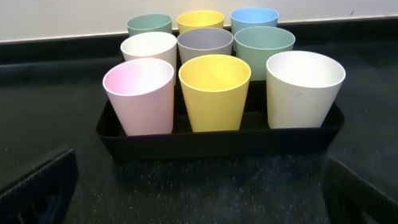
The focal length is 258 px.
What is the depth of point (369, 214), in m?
0.07
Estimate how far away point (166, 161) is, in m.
0.29
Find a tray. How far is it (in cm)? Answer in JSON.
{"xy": [215, 144], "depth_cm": 27.2}
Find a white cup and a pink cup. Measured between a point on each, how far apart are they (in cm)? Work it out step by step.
White cup: at (303, 88), depth ~ 23.6 cm
Pink cup: at (140, 95), depth ~ 24.2 cm
Offset in the image plane ~ 15.1 cm
Depth offset = 24.2 - 23.6 = 0.6 cm
Distance = sqrt(offset in the image plane**2 + depth offset**2) = sqrt(15.1**2 + 0.6**2) = 15.1 cm
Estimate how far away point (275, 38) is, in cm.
35.0
